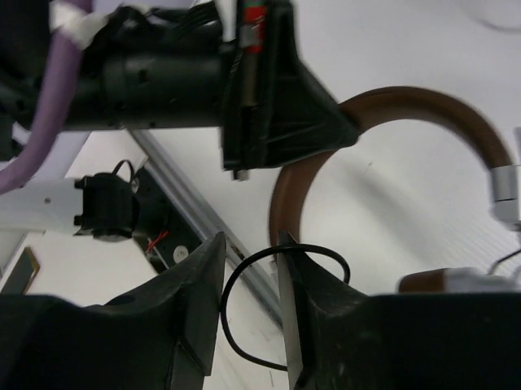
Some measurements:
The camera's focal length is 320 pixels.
[request] Does the ray from the fingers go within 3.4 centimeters of the brown headband near (371, 109)?
[reply] No
[request] Tell me the distance between the camera and the brown headband near (371, 109).
[reply] Approximately 21.4 centimeters
